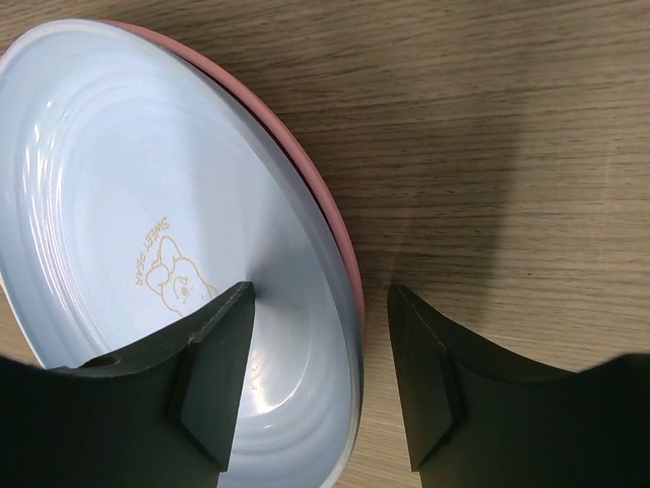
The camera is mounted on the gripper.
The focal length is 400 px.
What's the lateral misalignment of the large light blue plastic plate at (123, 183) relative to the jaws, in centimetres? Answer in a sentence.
In the left-right direction, the large light blue plastic plate at (123, 183) is displaced from the claw by 8 cm to the left.
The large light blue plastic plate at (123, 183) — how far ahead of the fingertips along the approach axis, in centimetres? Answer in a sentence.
In the pointing direction, the distance still to close between the jaws and the large light blue plastic plate at (123, 183) is 5 cm.
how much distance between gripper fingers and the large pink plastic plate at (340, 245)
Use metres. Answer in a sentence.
The distance from the fingertips to the large pink plastic plate at (340, 245) is 0.03 m.
